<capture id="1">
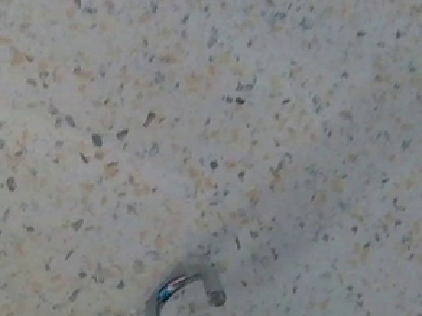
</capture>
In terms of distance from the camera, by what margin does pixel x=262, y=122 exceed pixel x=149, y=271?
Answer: 0.9 inches
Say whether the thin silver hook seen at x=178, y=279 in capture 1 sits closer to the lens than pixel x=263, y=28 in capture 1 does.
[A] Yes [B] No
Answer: [A] Yes
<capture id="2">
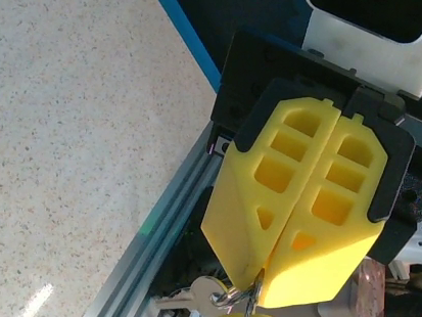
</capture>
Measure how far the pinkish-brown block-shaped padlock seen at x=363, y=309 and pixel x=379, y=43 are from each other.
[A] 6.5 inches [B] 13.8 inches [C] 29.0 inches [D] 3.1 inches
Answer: [C] 29.0 inches
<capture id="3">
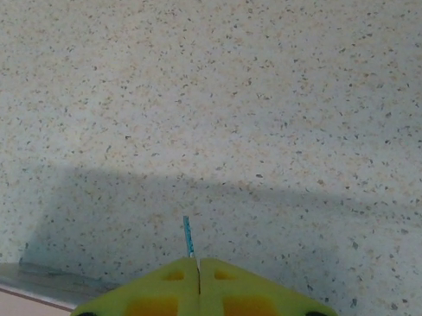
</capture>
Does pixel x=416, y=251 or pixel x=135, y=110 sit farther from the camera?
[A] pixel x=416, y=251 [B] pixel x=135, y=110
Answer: [B] pixel x=135, y=110
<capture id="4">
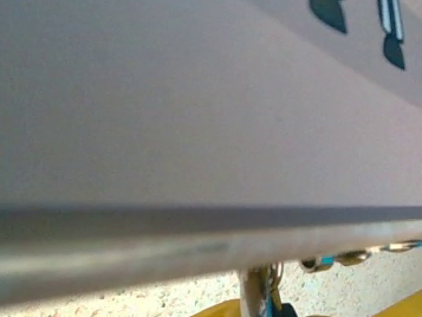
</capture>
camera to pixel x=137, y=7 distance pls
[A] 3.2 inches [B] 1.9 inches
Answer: [B] 1.9 inches
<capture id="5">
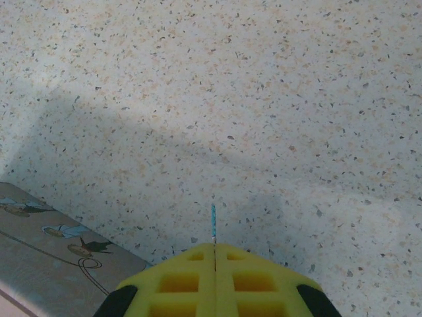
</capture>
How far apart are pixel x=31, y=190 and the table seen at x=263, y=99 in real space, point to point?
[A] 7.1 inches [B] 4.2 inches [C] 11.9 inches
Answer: [A] 7.1 inches
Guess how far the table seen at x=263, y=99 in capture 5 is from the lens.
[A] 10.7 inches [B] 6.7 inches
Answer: [B] 6.7 inches
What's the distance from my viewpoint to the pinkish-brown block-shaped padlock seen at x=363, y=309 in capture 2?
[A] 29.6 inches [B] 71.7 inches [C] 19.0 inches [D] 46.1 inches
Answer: [A] 29.6 inches
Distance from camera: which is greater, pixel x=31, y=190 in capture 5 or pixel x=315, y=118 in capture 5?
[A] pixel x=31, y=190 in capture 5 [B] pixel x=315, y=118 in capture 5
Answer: [A] pixel x=31, y=190 in capture 5
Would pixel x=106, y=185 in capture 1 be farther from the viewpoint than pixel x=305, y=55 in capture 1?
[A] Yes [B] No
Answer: [B] No
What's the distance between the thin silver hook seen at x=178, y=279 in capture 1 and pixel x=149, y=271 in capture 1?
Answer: 0.3 inches
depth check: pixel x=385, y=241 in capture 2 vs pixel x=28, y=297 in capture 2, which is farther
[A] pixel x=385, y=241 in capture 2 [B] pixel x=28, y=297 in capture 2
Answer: [B] pixel x=28, y=297 in capture 2
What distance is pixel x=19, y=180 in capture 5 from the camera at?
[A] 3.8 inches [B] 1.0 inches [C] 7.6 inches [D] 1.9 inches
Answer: [C] 7.6 inches
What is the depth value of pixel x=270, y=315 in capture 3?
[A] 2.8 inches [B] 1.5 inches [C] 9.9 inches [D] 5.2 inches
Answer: [A] 2.8 inches
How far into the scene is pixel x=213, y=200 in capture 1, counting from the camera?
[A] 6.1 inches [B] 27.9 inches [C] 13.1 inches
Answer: [A] 6.1 inches
